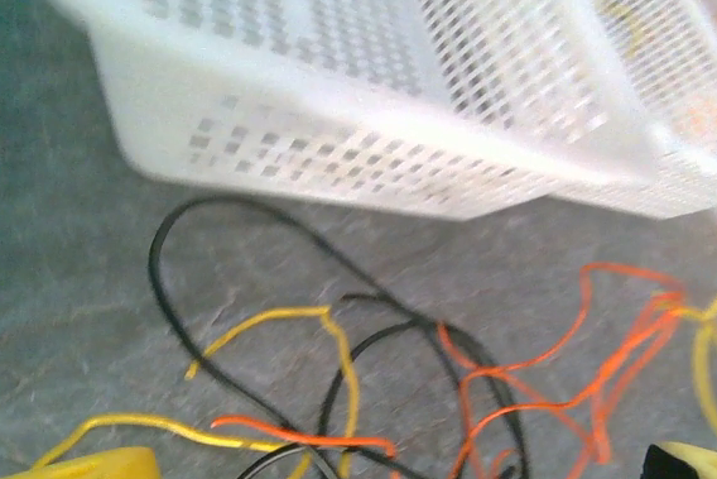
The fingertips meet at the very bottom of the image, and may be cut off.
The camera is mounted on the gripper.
### What is the depth gap between the gripper fingertips and the white basket at pixel 463,95, along the approach direction only?
27.8cm

### As seen by the hand camera, should the hand move up or down to line up on the white basket at pixel 463,95?
Up

### Should the end effector go left or right so it's aligned with the white basket at pixel 463,95?
Right

